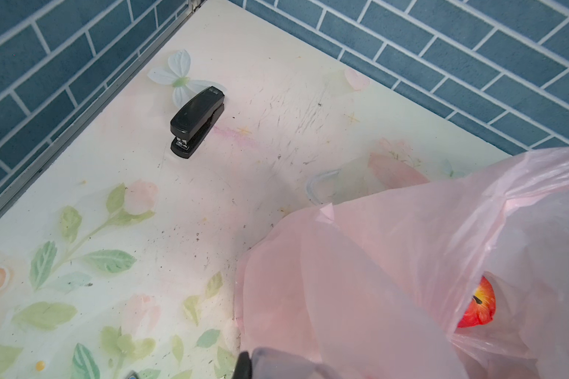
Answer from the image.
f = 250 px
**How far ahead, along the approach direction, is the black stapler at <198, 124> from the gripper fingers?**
Approximately 28.0 centimetres

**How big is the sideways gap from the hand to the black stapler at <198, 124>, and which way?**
Left 6.2 centimetres

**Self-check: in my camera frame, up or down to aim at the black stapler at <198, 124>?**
Up

